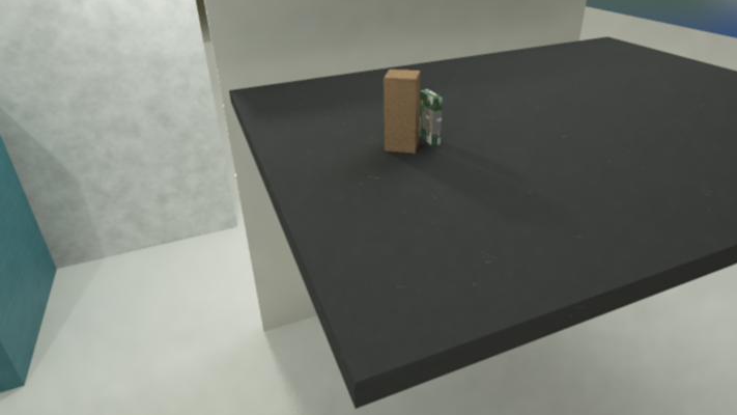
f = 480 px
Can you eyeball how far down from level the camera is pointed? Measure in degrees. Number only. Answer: 33
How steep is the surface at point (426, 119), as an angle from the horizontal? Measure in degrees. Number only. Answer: 90
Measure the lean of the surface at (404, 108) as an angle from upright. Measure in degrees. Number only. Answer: 0
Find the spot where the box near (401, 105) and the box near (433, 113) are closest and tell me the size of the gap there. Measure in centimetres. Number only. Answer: 1.2
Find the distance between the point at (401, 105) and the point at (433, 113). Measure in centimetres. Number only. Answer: 5.7
